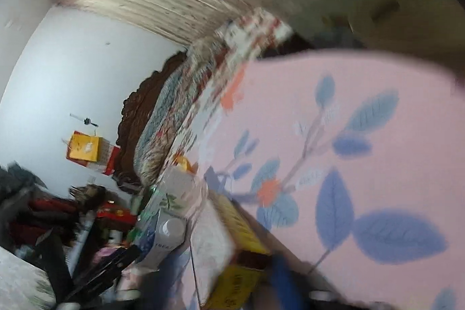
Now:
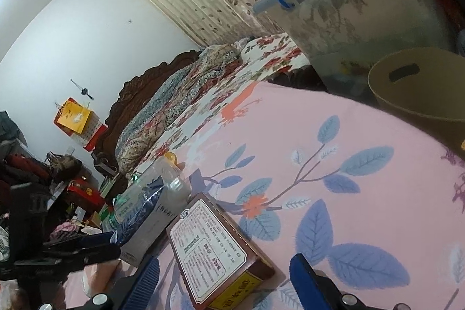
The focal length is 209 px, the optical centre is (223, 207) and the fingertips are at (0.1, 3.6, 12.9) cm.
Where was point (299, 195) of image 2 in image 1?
[310, 169]
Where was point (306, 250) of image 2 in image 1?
[328, 229]
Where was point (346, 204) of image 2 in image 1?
[361, 168]
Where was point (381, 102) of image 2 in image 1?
[371, 45]
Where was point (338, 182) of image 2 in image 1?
[347, 144]
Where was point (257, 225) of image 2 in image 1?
[274, 212]
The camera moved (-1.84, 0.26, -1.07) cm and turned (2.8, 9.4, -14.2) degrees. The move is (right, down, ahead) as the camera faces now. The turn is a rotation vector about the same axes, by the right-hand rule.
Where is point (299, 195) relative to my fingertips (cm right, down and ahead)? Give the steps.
Match in image 1: (310, 169)
Lens distortion: too large to triangulate
Estimated depth ≈ 16.6 cm
Right of the camera ≈ 6.3 cm
Down from the camera ≈ -1.0 cm
From the fingertips = (right, down, depth) - fingertips = (6.3, -1.0, 16.6) - (0.1, 3.6, 12.9) = (6.2, -4.6, 3.7) cm
Between the fingers? no
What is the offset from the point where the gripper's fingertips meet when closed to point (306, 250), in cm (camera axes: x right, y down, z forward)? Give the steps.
Match in image 1: (328, 229)
Lens distortion: large, but it has little effect on this depth
With the camera's turn undone = (328, 229) rotated by (-2.8, -9.4, 14.2) degrees = (280, 257)
Disparity in x = 280 - 306 = -26 px
Pixels from centre = 280 - 223 = 57 px
Depth = (focal length × move right - pixels from centre × move ahead) / disparity = (209 × (-1.84) - 57 × (-1.07)) / (-26) = (-384.56 - (-60.99)) / (-26) = -323.57 / (-26) = 12.4 cm
Right of the camera ≈ 5.3 cm
Down from the camera ≈ 2.8 cm
From the fingertips = (right, down, depth) - fingertips = (5.3, 2.8, 12.4) - (0.1, 3.6, 12.9) = (5.2, -0.8, -0.5) cm
Between the fingers? no
